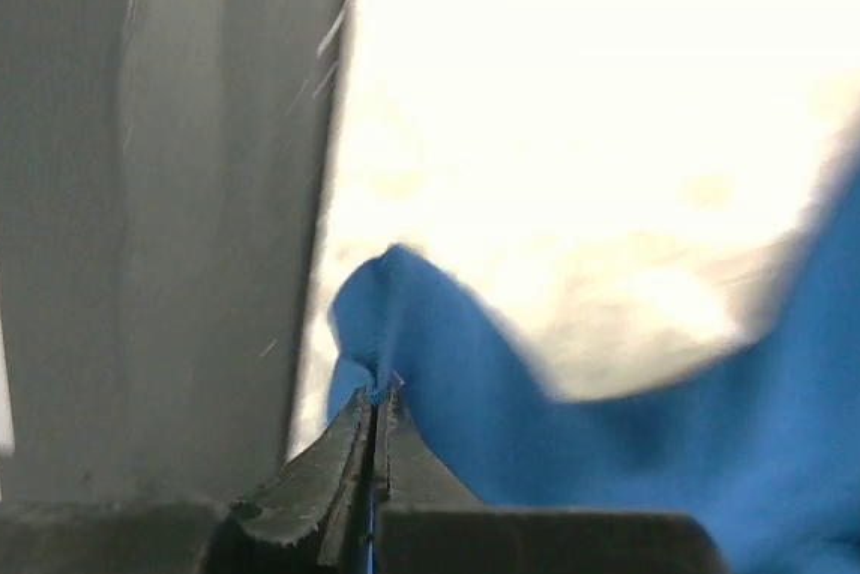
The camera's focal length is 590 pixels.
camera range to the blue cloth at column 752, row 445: 178 mm
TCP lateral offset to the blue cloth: right: 113 mm
